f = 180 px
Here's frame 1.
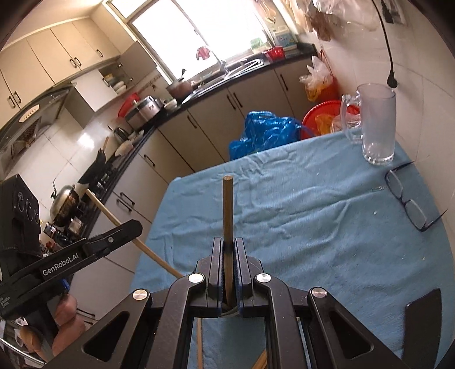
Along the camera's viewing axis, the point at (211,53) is 50.4 in out.
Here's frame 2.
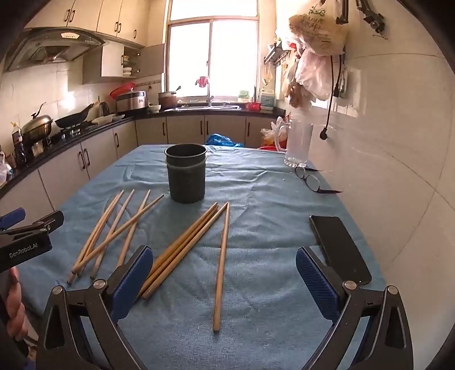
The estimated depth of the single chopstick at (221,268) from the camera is 8.6 in.
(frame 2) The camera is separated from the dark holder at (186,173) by 12.2 in.
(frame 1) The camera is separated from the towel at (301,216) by 11.8 in.
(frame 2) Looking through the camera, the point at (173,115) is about 56.7 in away.
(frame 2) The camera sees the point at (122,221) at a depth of 11.3 in.
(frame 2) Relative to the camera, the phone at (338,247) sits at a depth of 9.3 in.
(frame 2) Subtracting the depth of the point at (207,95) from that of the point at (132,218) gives -61.0 in.
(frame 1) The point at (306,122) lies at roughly 28.0 in from the camera.
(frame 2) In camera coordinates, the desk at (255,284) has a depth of 7.9 in.
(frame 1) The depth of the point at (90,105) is 42.8 in.
